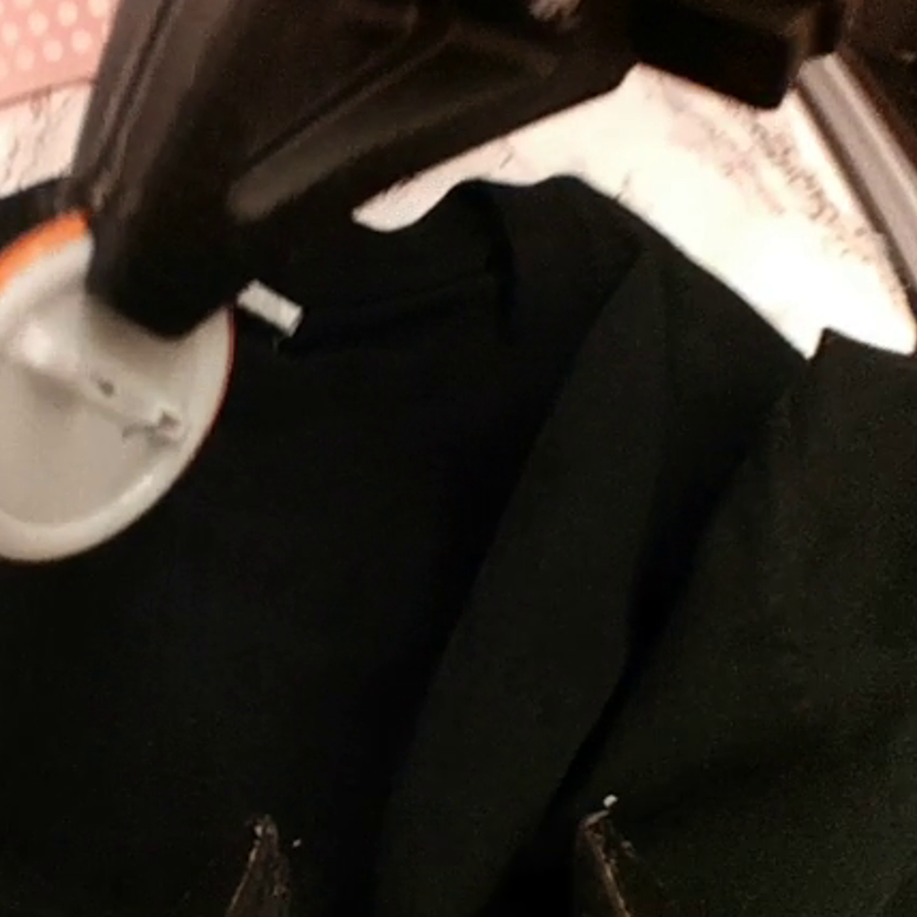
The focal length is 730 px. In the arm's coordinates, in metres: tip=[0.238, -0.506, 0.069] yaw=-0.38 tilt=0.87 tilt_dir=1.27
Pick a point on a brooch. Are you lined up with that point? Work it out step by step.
Brooch: at (67, 416)
Going straight down, the gripper lands at: (442, 840)
Gap right in the picture ≈ -0.034 m
Gap up in the picture ≈ 0.045 m
Picture right, in the arm's axes = (cos(yaw), sin(yaw)) = (cos(-0.38), sin(-0.38)) = (0.929, -0.371)
Picture up, in the arm's axes = (-sin(yaw), cos(yaw)) = (0.371, 0.929)
Move = gap right · picture right + gap up · picture up = -0.034 · (0.929, -0.371) + 0.045 · (0.371, 0.929) = (-0.015, 0.054) m
Goal = tip + move = (0.238, -0.506) + (-0.015, 0.054) = (0.223, -0.452) m
Length of the move = √((-0.015)² + 0.054²) = 0.056 m
Lined up (within 0.02 m)? 0.056 ≥ 0.02, so no
